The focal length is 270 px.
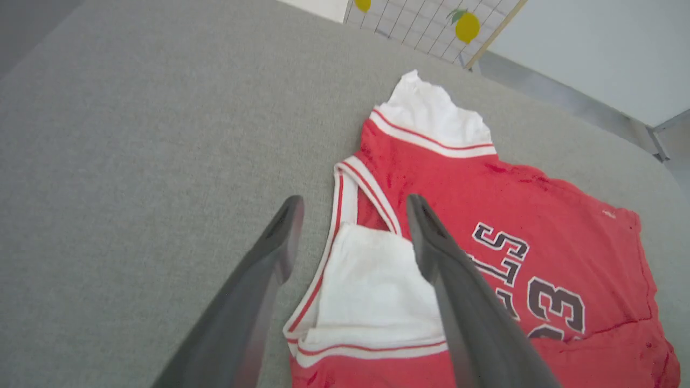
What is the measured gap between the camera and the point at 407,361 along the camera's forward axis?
0.654ft

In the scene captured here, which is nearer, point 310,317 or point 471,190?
point 310,317

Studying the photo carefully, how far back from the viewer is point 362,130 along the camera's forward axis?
0.940 feet

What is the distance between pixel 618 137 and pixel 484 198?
44.6 centimetres

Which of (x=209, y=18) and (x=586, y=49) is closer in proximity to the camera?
(x=209, y=18)

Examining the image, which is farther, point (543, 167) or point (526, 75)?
point (526, 75)

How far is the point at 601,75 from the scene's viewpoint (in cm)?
106.8

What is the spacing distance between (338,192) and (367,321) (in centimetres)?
11.1

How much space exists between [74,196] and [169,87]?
12.4cm

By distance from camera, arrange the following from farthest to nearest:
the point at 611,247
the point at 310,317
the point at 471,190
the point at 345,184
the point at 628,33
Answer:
1. the point at 628,33
2. the point at 611,247
3. the point at 471,190
4. the point at 345,184
5. the point at 310,317

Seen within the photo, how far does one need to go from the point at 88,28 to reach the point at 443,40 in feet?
2.935

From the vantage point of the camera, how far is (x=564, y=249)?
29.4cm

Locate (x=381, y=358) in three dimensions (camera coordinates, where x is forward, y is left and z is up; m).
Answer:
(0.194, -0.029, -0.132)

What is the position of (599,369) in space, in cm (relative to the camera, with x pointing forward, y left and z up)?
(24.2, -25.6, -18.8)

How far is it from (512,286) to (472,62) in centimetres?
88.6

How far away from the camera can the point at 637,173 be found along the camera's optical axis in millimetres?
444

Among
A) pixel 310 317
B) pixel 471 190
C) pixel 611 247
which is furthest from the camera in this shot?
pixel 611 247

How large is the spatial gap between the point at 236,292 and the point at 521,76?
1.421m

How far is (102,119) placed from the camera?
8.75 inches

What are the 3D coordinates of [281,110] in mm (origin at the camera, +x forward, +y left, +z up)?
(269, 64, 75)

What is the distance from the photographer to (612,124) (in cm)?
122.2

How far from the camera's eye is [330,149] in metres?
0.265

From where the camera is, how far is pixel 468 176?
29.5 centimetres
